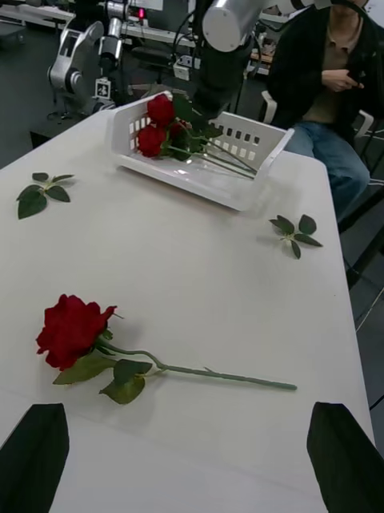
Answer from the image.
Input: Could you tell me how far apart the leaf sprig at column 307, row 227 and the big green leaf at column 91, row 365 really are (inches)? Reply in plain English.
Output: A string stretched from the leaf sprig at column 307, row 227 to the big green leaf at column 91, row 365 would measure 20 inches.
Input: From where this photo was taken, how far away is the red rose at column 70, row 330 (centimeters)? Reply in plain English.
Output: From where the picture was taken, the red rose at column 70, row 330 is about 33 centimeters away.
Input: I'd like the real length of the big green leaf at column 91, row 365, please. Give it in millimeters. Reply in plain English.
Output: Taking its longest dimension, the big green leaf at column 91, row 365 measures about 57 millimeters.
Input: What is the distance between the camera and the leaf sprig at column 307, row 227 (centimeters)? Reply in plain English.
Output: The leaf sprig at column 307, row 227 appears at a camera distance of 65 centimeters.
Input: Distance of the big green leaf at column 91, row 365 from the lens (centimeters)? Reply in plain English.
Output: The big green leaf at column 91, row 365 appears at a camera distance of 34 centimeters.
